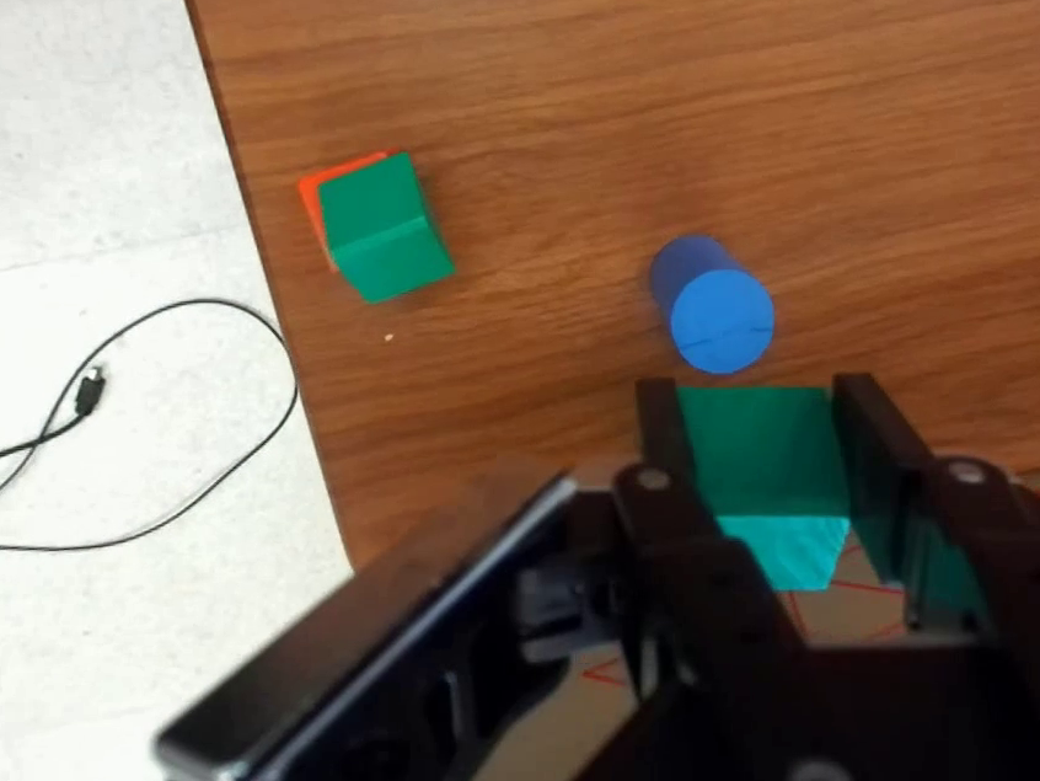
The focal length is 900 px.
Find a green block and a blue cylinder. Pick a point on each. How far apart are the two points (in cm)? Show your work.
Green block: pixel (387, 250), depth ≈ 24.9 cm
Blue cylinder: pixel (709, 297), depth ≈ 24.3 cm
Gap across the image ≈ 8.9 cm
Depth gap = 24.9 - 24.3 = 0.6 cm
Distance = √(gap across the image² + depth gap²) = √(8.9² + 0.6²) = 8.9 cm
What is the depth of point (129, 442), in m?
1.033
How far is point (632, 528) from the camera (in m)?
0.115
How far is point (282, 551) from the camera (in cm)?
108.5
